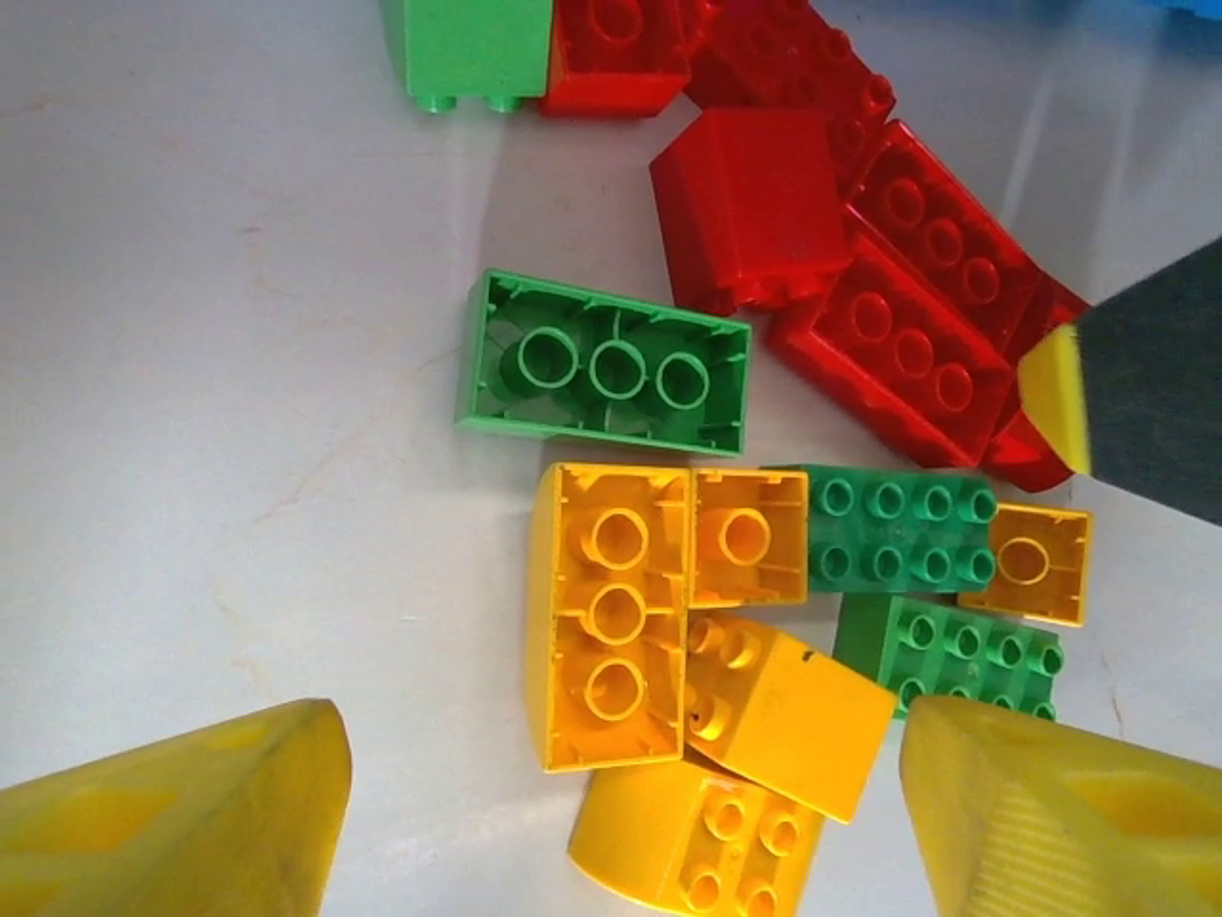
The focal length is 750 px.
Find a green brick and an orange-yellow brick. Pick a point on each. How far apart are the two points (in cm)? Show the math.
Green brick: pixel (566, 362), depth: about 16.1 cm
Orange-yellow brick: pixel (608, 530), depth: about 16.4 cm
Offset in the image plane: about 3.7 cm
Depth offset = 16.4 - 16.1 = 0.3 cm
Straight-line distance = sqrt(offset in the image plane^2 + depth offset^2) = sqrt(3.7^2 + 0.3^2) = 3.7 cm
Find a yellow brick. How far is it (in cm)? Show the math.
Pixel: (787, 717)
Edges: (746, 776), (806, 646)
Apparent size = sqrt((806 - 746)^2 + (776 - 646)^2) = 143 px
Real size: about 3.1 cm
Depth = focal length * real size / apparent size = 750 * 3.1 / 143 = 16.3 cm
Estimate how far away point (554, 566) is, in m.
0.156
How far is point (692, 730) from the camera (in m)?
0.166
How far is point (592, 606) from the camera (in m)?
0.160
